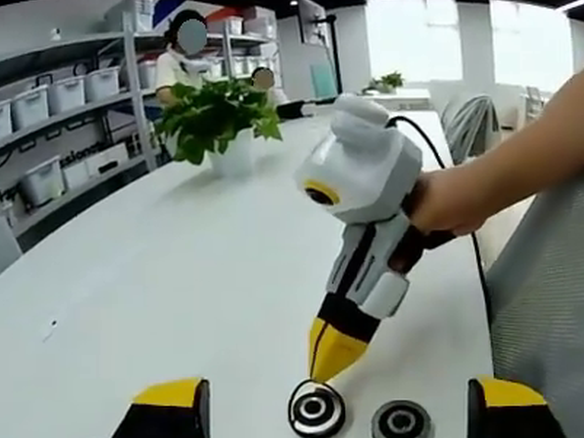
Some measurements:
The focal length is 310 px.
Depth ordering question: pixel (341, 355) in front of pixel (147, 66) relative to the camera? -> yes
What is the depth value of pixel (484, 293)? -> 1.0 feet
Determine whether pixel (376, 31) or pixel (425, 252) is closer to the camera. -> pixel (425, 252)
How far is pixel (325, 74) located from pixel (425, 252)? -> 6.3 feet
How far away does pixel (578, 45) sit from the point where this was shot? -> 10.1 feet
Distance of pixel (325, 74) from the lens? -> 6.6 feet
